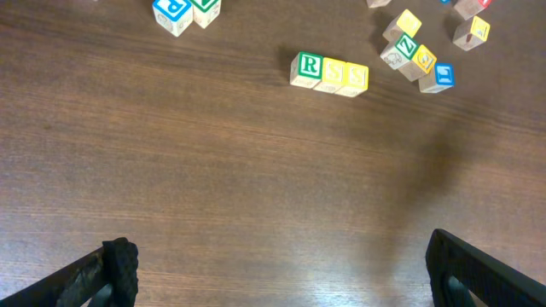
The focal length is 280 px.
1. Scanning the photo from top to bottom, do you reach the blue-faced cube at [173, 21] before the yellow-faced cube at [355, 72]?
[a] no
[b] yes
b
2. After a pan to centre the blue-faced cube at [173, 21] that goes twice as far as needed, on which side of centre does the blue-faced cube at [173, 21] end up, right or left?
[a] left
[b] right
b
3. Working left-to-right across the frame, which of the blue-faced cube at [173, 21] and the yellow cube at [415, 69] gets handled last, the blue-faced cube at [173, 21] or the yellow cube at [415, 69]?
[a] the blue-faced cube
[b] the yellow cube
b
